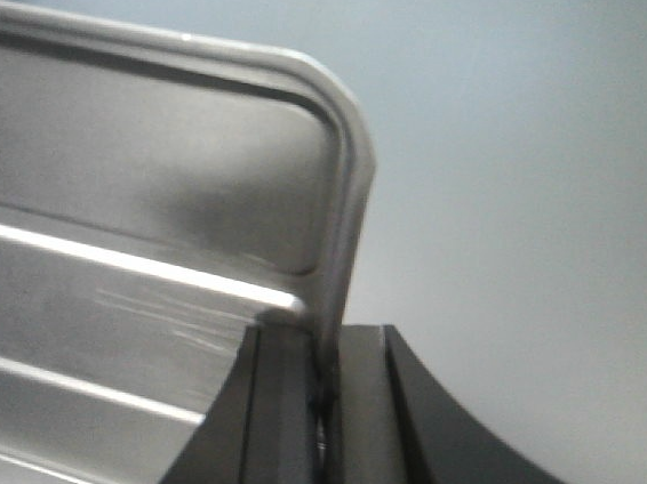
In this picture, how far from the camera is the spot at 74,465 in inches? Leave out the unit.
6.0
Does the spot at 258,51 sit beyond the 2.3 inches mark from the camera? (Y/N)
Y
How far does the camera sit from the spot at 343,382 in inches? Leave out the unit.
3.9
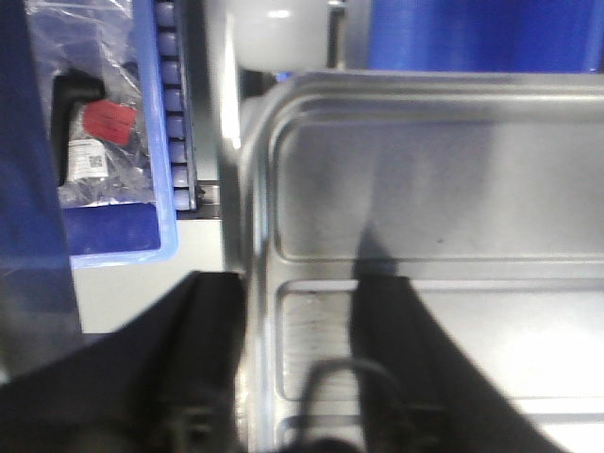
In this picture, how far from the camera is the spot at 204,438 in inches? Leave out the unit.
3.0
Does the spot at 44,269 sit beyond the 7 inches mark from the camera? (Y/N)
N
How far does the camera sit from the spot at 310,235 in inches? Leave out the unit.
4.4
